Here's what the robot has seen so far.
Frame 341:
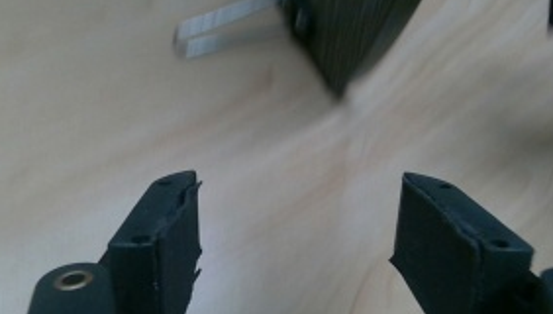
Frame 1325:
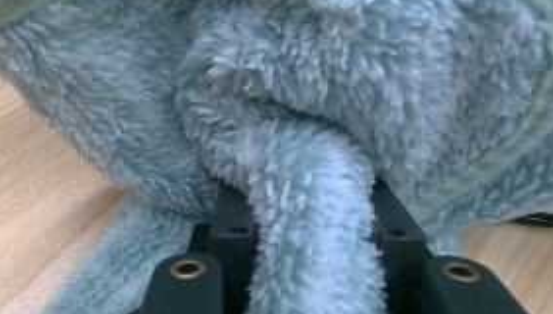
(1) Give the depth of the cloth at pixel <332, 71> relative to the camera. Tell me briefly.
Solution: Looks like 7.8 centimetres.
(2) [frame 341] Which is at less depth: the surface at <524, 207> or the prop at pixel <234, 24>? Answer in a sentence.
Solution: That's the surface at <524, 207>.
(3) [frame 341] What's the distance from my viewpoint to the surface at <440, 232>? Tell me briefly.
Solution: 7.6 centimetres, roughly.
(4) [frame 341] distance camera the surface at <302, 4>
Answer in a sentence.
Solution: It's about 23.5 centimetres away.
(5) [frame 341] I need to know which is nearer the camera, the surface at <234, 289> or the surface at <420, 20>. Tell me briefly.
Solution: The surface at <234, 289>, it seems.
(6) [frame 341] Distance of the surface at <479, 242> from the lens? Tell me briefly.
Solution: 6.8 centimetres or so.
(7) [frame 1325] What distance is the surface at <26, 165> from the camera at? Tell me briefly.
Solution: 12.5 centimetres or so.
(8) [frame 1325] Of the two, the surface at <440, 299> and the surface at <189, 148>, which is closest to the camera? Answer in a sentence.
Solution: The surface at <440, 299> is nearer the lens.
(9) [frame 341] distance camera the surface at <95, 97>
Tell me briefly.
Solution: Depth: 20.1 centimetres.
